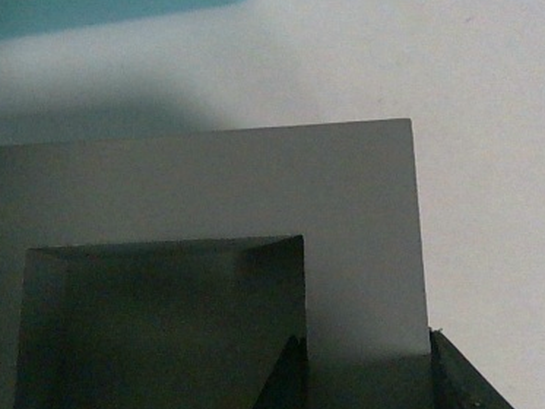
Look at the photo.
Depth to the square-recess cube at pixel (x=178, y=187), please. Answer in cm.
Looks like 9.9 centimeters.
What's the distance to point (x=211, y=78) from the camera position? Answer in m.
0.206 meters, roughly.
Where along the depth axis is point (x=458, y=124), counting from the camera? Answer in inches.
Somewhere near 7.5 inches.
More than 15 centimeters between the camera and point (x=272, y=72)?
yes
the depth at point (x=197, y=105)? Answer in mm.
205 millimeters.
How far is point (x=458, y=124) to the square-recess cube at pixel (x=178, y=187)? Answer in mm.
Approximately 122 millimeters.
